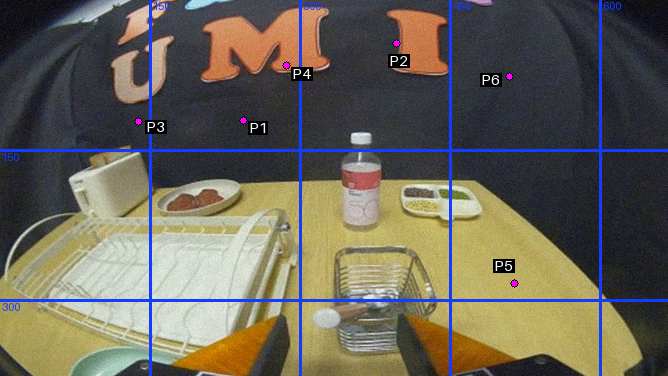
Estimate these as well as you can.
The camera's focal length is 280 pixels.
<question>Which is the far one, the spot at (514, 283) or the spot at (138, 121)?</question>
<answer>The spot at (138, 121)</answer>
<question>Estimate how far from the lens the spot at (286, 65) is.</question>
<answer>61.1 cm</answer>
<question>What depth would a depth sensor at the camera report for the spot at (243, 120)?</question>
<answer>67.1 cm</answer>
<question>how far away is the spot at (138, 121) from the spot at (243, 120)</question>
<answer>35.6 cm</answer>
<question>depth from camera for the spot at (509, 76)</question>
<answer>57.9 cm</answer>
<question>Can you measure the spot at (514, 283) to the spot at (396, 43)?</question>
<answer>61.3 cm</answer>
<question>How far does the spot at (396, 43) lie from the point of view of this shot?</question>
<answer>57.5 cm</answer>
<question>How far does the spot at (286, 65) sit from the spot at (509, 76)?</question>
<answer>56.3 cm</answer>
